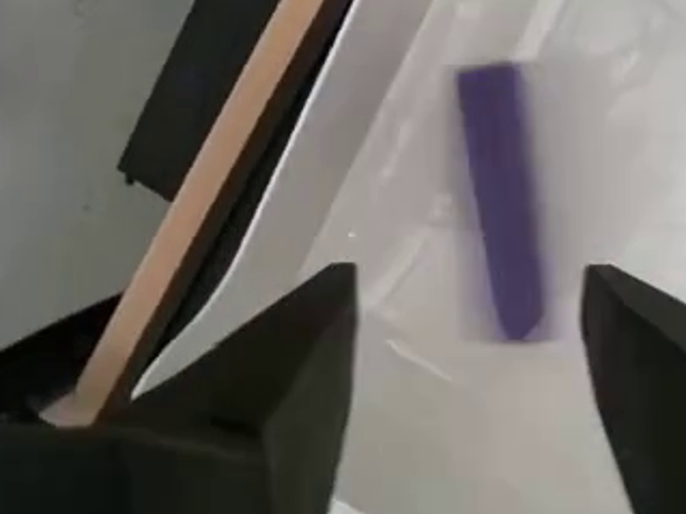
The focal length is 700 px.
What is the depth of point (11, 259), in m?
1.13
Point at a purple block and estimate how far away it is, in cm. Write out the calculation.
Pixel: (491, 82)
Endpoints: (486, 65), (525, 338)
Span in the image = sqrt((525 - 486)^2 + (338 - 65)^2) = 276 px
Real span: about 8.3 cm
Depth = focal length * real span / span in the image = 700 * 8.3 / 276 = 21.1 cm
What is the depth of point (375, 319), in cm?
22.5
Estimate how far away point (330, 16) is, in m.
0.19
